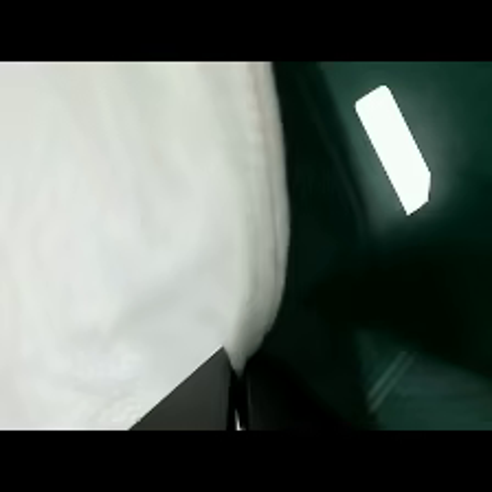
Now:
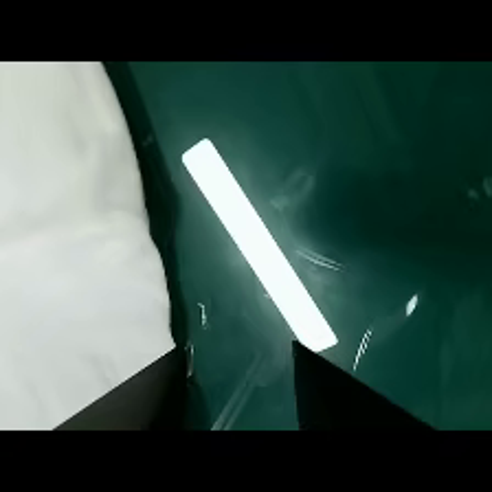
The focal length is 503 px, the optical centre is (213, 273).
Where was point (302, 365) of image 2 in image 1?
on the gripper
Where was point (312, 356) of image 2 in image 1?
on the gripper
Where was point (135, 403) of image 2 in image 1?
on the gripper
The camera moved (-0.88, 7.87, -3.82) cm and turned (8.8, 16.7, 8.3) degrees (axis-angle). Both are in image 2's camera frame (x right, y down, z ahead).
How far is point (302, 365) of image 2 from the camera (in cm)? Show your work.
Match in image 1: it moves with the camera, so can't triangulate
Depth by eye ≈ 17.3 cm
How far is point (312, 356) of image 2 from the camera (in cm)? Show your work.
Match in image 1: it moves with the camera, so can't triangulate
Depth by eye ≈ 17.7 cm
